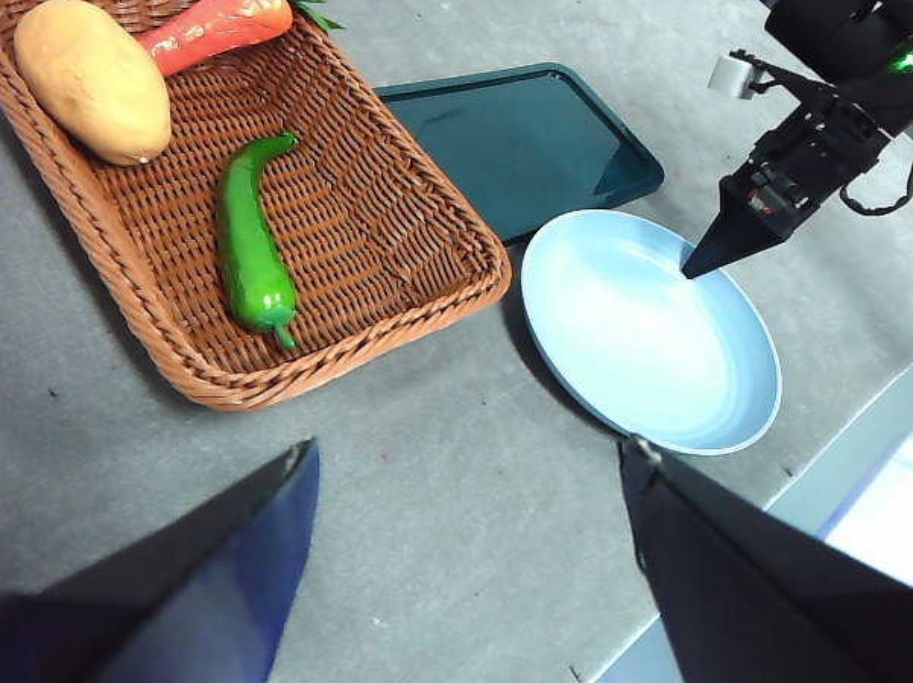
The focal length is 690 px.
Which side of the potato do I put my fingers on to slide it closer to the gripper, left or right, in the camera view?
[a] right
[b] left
b

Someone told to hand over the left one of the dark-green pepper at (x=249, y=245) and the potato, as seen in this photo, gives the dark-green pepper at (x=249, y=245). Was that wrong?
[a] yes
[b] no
a

